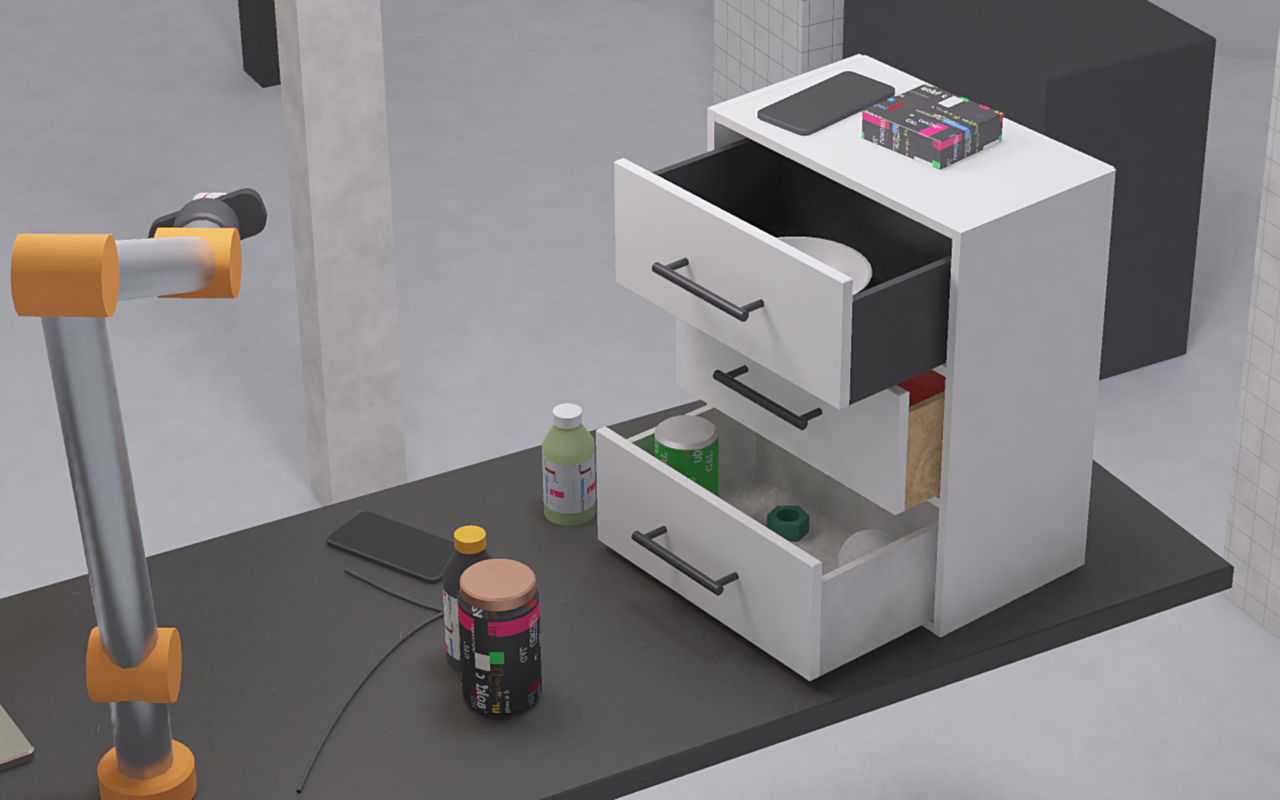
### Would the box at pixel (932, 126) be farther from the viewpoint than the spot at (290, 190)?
No.

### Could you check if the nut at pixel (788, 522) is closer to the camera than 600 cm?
Yes.

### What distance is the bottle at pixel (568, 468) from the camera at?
The bottle at pixel (568, 468) sits about 311 cm away.

